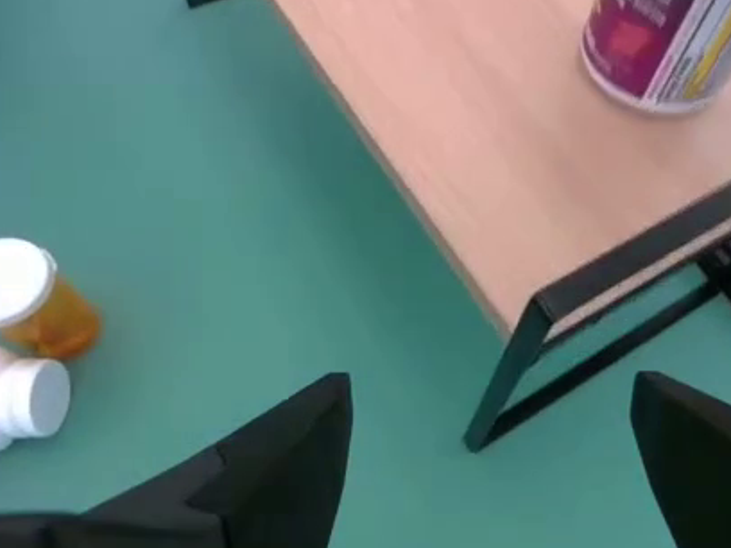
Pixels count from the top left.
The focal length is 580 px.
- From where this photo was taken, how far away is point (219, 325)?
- The camera is 35.1 centimetres from point (219, 325).
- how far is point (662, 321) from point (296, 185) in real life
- approx 25.3 centimetres
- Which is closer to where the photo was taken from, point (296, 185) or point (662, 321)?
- Point (662, 321), it seems.
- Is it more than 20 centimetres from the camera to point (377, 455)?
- yep
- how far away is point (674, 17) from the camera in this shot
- Close to 19.5 centimetres.
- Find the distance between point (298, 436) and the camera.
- I'd say 7.8 centimetres.
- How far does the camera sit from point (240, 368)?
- It's roughly 33.8 centimetres from the lens.
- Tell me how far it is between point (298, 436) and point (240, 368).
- Best guess: 26.9 centimetres.
